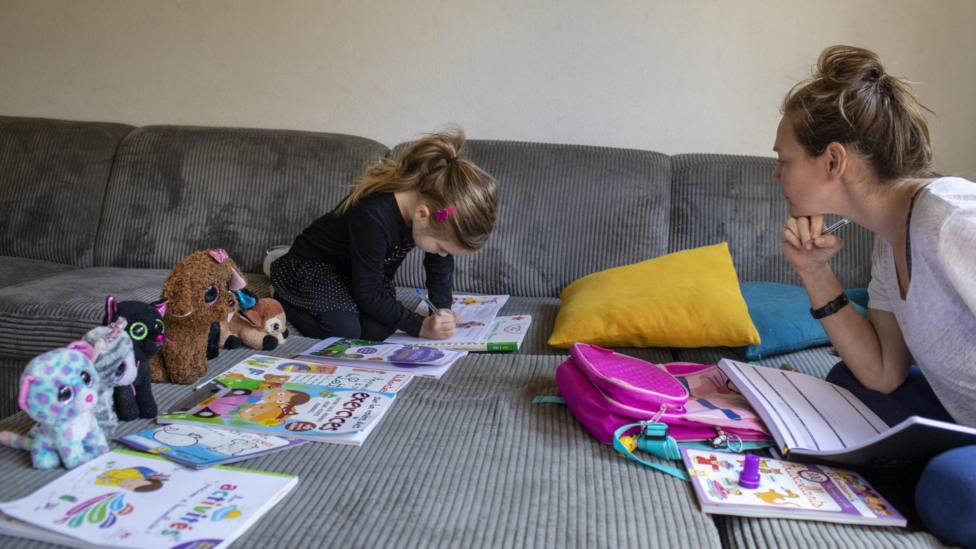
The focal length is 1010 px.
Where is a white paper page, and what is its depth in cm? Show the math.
Pixel: (805, 408)
Edges: (720, 365), (876, 436)
Span in pixels = sqrt((876 - 720)^2 + (436 - 365)^2) = 171 px
Actual span ≈ 24.2 cm
Distance = focal length * actual span / span in pixels = 1010 * 24.2 / 171 = 142.9 cm
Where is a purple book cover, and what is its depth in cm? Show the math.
Pixel: (787, 491)
Edges: (689, 474), (904, 517)
Span in pixels = sqrt((904 - 689)^2 + (517 - 474)^2) = 219 px
Actual span ≈ 27.6 cm
Distance = focal length * actual span / span in pixels = 1010 * 27.6 / 219 = 127.3 cm
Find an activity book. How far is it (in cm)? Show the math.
Pixel: (291, 400)
Edges: (156, 418), (394, 397)
Span in pixels = sqrt((394 - 156)^2 + (418 - 397)^2) = 239 px
Actual span ≈ 35.0 cm
Distance = focal length * actual span / span in pixels = 1010 * 35.0 / 239 = 147.9 cm
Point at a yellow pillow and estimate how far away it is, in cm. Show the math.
Pixel: (658, 305)
Edges: (556, 316), (742, 297)
Span in pixels = sqrt((742 - 556)^2 + (316 - 297)^2) = 187 px
Actual span ≈ 34.2 cm
Distance = focal length * actual span / span in pixels = 1010 * 34.2 / 187 = 184.7 cm
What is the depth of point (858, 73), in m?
1.450
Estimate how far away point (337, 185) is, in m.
2.310
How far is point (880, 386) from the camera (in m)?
1.522
